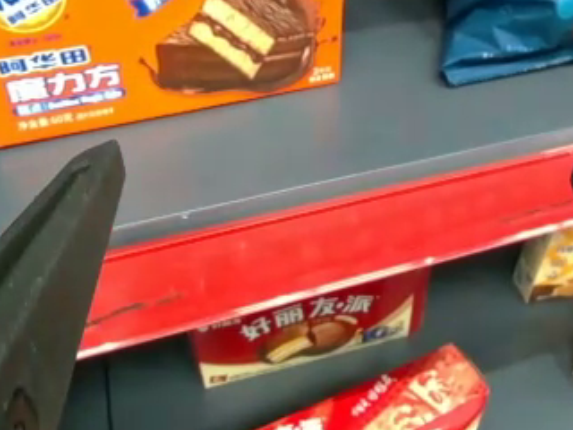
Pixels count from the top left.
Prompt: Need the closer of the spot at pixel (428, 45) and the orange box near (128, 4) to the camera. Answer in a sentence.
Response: The orange box near (128, 4) is closer to the camera.

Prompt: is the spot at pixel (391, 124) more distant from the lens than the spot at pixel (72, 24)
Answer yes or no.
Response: yes

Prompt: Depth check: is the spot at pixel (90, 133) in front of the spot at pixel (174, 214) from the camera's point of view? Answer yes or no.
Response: no

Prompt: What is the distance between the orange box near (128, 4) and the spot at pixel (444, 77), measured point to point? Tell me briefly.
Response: 17.4 centimetres or so.

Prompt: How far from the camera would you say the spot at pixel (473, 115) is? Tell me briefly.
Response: About 29.4 centimetres.

